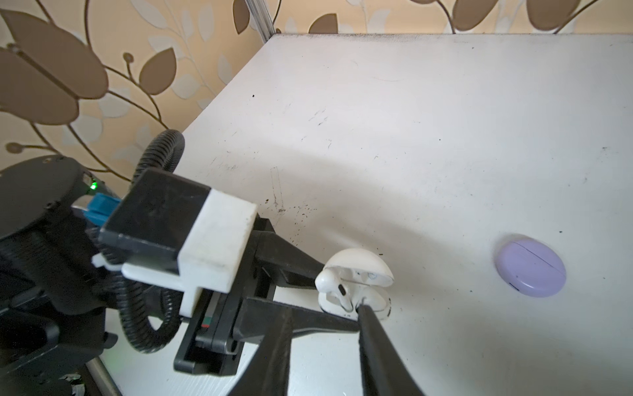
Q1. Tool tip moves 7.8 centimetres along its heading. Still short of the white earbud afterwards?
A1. Nope.

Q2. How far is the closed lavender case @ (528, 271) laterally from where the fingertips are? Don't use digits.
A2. Right nineteen centimetres.

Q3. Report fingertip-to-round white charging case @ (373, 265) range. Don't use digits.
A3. Six centimetres.

